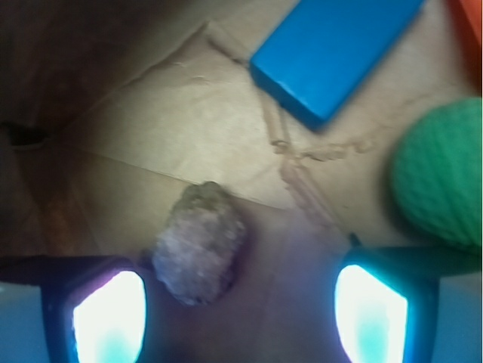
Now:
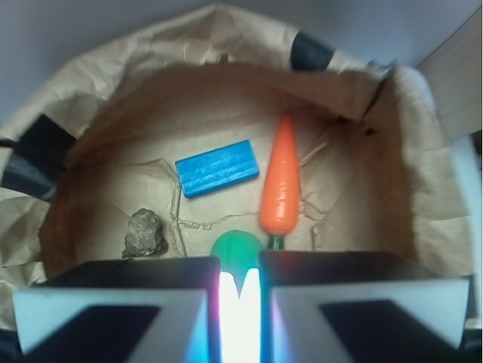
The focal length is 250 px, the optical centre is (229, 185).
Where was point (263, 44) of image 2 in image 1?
out of view
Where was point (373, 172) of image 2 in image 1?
out of view
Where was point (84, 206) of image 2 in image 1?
[98, 194]
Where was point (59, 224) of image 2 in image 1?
[67, 243]
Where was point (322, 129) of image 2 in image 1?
out of view
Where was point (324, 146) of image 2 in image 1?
out of view
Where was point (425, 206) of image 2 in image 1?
out of view
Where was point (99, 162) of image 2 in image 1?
[93, 99]
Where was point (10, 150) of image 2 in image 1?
out of view
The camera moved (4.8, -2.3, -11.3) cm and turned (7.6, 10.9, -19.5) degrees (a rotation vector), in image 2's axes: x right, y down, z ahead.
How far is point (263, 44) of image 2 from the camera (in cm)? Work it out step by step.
Match in image 1: out of view, so can't triangulate
Estimated depth ~ 11.4 cm
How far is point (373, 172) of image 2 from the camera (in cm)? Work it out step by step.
Match in image 1: out of view, so can't triangulate
Estimated depth ~ 19.6 cm
